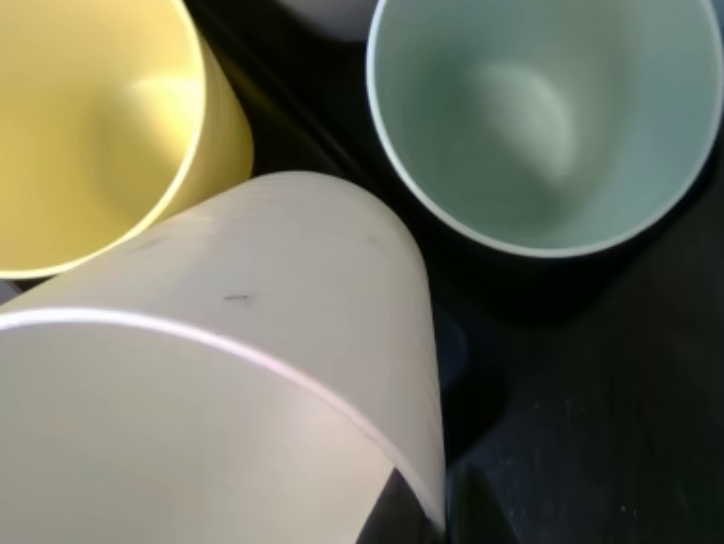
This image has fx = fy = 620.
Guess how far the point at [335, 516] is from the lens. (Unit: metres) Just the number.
0.118
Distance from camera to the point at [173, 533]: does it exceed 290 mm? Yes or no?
no
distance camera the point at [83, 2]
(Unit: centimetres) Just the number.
16.1
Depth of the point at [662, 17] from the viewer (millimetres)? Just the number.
151
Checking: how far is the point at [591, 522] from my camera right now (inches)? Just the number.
8.7
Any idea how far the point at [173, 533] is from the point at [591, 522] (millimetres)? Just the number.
165
